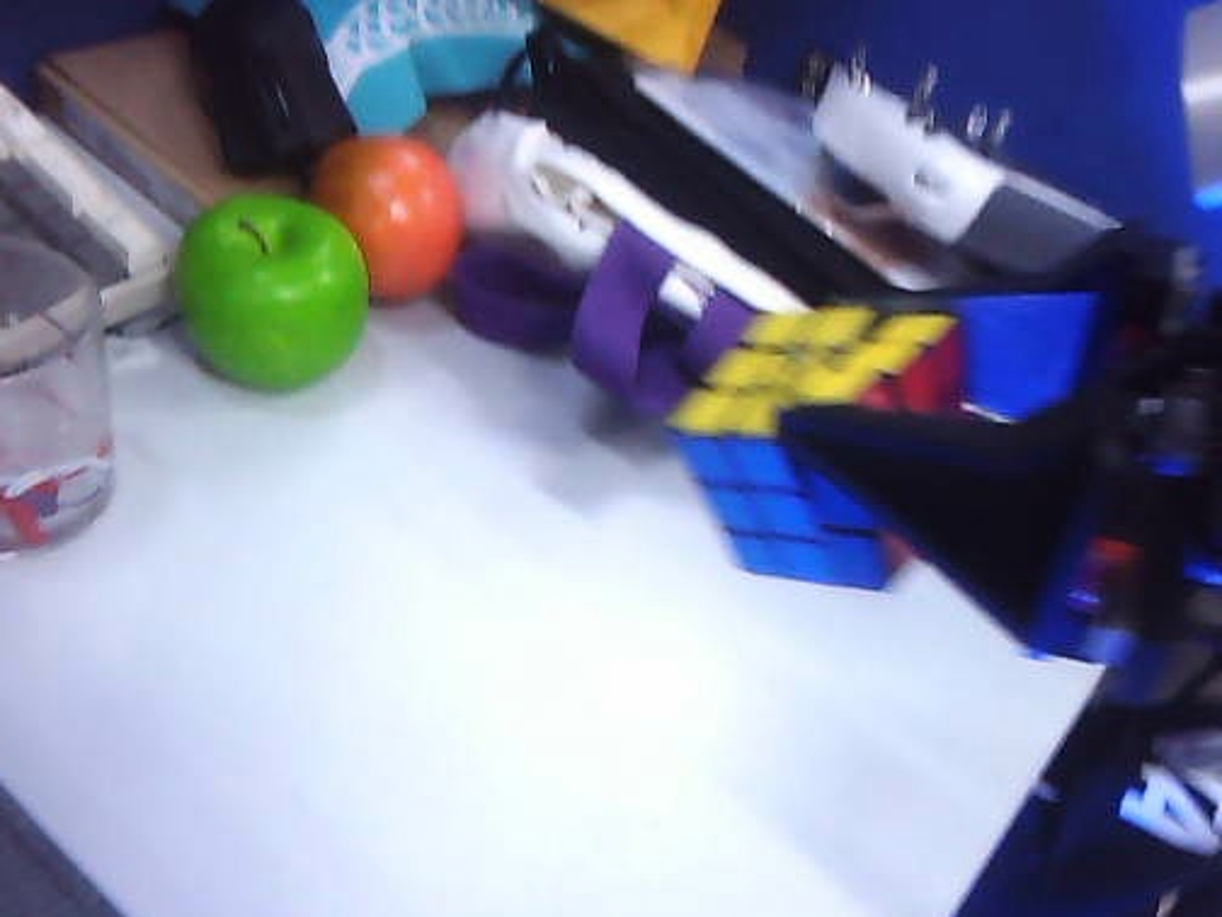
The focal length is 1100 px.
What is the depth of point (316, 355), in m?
0.478
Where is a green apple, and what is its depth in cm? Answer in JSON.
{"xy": [270, 265], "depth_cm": 45.5}
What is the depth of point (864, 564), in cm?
31.0
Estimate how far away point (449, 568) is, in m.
0.460
